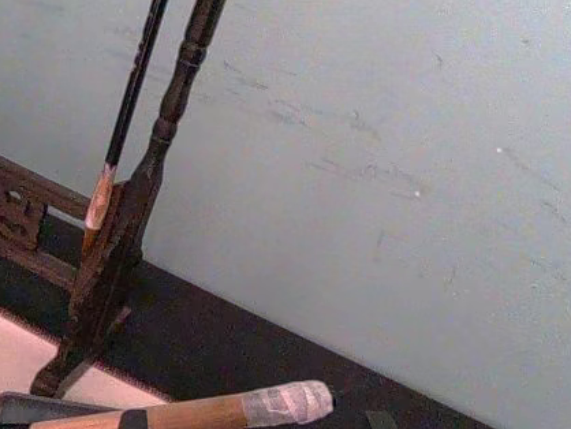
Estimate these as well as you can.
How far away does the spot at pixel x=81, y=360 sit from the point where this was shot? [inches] ~12 inches
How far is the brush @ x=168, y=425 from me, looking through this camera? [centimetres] ~19 centimetres
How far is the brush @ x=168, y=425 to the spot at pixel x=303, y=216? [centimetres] ~27 centimetres
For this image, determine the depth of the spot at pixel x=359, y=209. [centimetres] ~44 centimetres
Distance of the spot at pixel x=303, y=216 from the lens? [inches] ~18 inches
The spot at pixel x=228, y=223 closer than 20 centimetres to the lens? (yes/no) No
